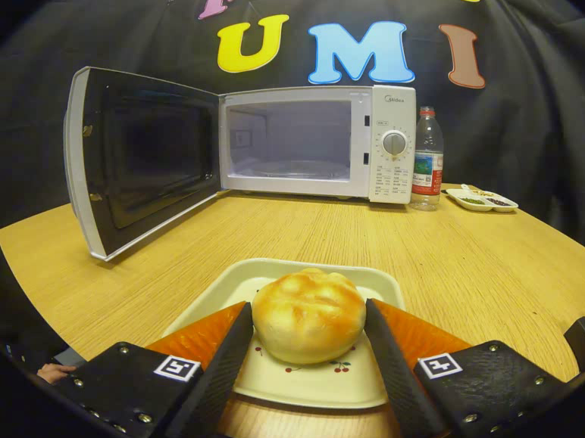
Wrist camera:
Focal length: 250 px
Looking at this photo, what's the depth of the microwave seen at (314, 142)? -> 0.487 m
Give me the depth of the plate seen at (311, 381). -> 0.116 m
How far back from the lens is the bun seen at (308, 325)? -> 0.115 m
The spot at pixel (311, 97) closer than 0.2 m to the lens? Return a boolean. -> false
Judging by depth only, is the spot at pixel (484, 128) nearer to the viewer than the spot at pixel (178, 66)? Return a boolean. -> true
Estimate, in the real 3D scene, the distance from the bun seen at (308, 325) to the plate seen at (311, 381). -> 0.048 m
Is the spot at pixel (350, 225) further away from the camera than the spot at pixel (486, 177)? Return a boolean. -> false
